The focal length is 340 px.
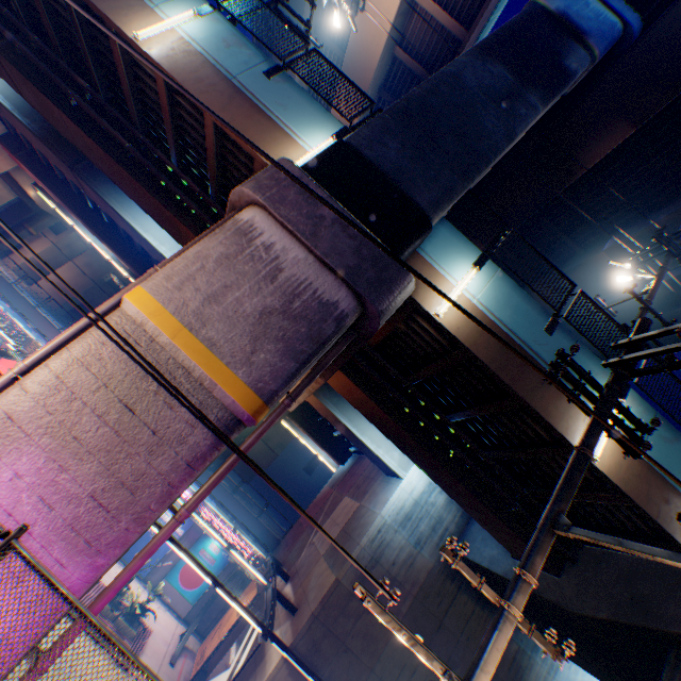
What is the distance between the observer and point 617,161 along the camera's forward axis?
674 inches

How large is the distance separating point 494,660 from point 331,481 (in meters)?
23.2

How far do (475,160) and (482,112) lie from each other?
6.17 ft

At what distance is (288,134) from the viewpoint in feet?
28.7

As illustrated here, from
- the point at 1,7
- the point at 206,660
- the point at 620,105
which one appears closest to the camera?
the point at 1,7

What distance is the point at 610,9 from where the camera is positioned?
13.2 metres

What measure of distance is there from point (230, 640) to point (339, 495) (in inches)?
359

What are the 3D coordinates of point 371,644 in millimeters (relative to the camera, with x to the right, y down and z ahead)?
(1252, 12121, 13586)

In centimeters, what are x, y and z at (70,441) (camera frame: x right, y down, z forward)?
(-412, 154, 520)

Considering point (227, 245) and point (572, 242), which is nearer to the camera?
point (227, 245)

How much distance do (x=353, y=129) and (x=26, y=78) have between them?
36.8ft

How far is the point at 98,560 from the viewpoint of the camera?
4914 mm

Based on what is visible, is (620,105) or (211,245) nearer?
(211,245)

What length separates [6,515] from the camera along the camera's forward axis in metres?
4.77

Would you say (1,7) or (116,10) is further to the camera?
(1,7)

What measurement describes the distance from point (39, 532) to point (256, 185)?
22.5 feet

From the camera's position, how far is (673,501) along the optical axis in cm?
836

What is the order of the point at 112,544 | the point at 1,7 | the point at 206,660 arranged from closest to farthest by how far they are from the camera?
1. the point at 112,544
2. the point at 1,7
3. the point at 206,660

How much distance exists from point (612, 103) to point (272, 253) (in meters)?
17.4

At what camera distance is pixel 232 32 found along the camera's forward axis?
923 centimetres

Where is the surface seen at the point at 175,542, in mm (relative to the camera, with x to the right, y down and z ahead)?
(-5660, 6898, 11648)

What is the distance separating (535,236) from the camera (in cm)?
2272

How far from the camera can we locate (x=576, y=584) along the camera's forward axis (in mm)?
10078
